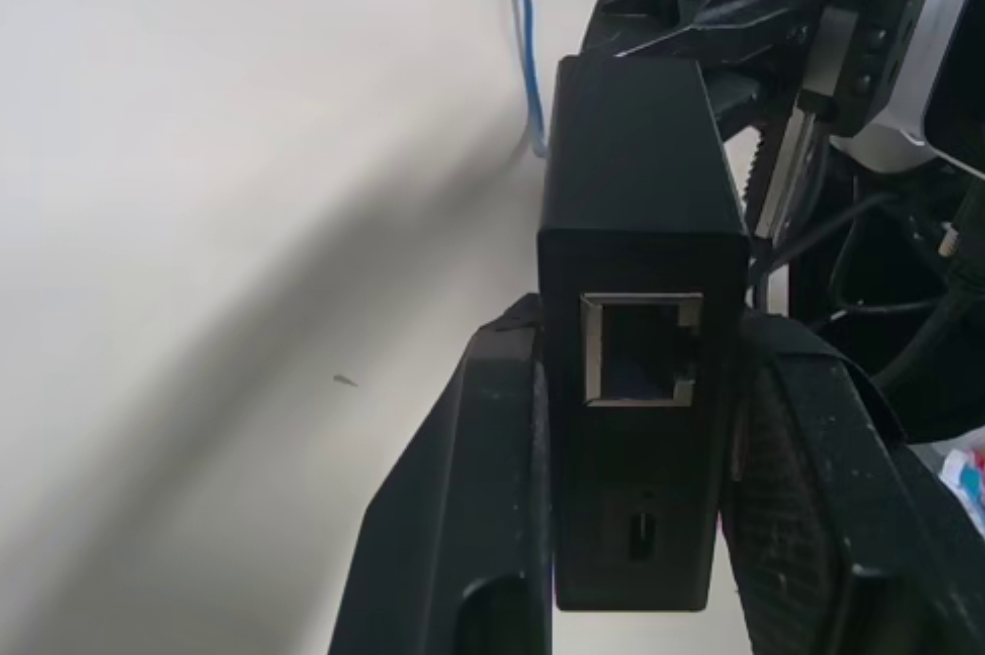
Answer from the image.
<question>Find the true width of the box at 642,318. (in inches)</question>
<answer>Around 0.8 inches across.</answer>
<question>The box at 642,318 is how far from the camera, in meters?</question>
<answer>The depth is 0.080 meters.</answer>
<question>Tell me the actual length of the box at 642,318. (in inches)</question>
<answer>close to 2.8 inches</answer>
